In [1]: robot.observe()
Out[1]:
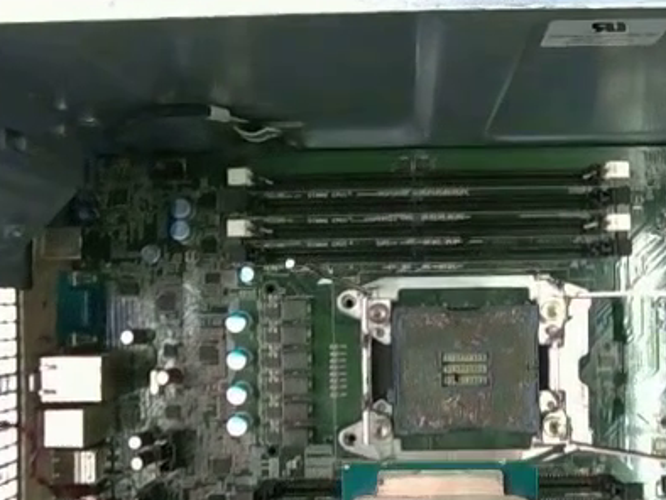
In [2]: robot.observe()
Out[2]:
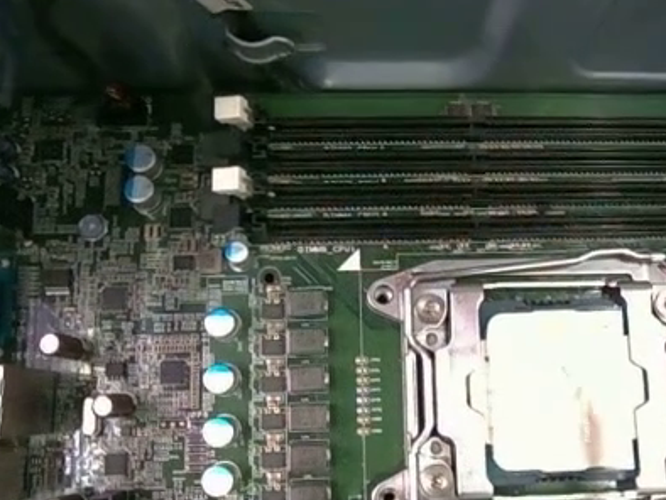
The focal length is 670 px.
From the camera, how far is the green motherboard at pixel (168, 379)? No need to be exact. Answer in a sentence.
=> Looking through the camera, the green motherboard at pixel (168, 379) is about 19 centimeters away.
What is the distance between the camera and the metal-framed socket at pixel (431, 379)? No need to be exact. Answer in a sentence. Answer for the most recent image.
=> The distance from the camera to the metal-framed socket at pixel (431, 379) is 18 centimeters.
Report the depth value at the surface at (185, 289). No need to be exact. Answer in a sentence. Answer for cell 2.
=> The z-distance from the camera to the surface at (185, 289) is 20 centimeters.
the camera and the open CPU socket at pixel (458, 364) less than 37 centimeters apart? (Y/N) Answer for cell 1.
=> Y.
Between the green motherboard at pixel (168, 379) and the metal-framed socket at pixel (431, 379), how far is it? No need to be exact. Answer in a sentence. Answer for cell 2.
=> The segment joining the metal-framed socket at pixel (431, 379) and the green motherboard at pixel (168, 379) has a length of 7 centimeters.
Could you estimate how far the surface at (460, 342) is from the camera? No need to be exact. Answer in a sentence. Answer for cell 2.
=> The camera sees the surface at (460, 342) at a depth of 18 centimeters.
